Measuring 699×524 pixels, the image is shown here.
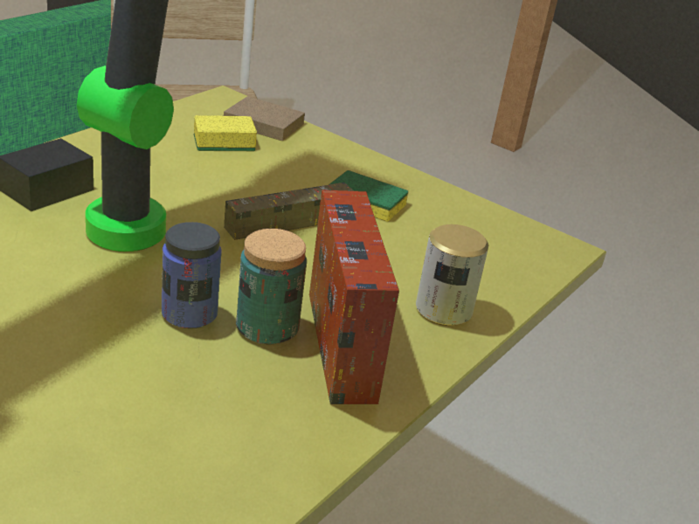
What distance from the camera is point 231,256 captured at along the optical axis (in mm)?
1242

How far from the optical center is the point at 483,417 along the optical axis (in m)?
2.41

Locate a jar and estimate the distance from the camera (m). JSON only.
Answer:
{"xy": [190, 275], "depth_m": 1.049}

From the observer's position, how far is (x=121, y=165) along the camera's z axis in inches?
46.13

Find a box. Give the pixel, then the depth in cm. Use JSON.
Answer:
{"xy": [276, 210], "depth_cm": 128.8}

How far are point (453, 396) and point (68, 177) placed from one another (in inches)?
24.51

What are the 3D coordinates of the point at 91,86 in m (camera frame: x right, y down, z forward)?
(-0.317, -0.216, 1.138)

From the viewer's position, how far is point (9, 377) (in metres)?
0.98

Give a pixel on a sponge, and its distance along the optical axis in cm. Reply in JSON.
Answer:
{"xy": [224, 133], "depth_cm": 149.0}

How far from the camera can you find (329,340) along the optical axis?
1.02 m

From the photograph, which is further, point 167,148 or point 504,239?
point 167,148

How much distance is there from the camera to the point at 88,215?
121.9 centimetres

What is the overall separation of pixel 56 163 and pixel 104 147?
0.15 meters

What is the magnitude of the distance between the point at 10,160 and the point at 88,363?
15.83 inches

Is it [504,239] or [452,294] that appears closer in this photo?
[452,294]

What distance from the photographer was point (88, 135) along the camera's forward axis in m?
1.49

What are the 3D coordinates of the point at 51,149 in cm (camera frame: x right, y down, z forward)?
(-42.4, -16.0, 131.7)

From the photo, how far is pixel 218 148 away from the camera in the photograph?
1502 millimetres

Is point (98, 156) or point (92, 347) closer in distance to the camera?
point (92, 347)

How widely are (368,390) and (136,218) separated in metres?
0.42
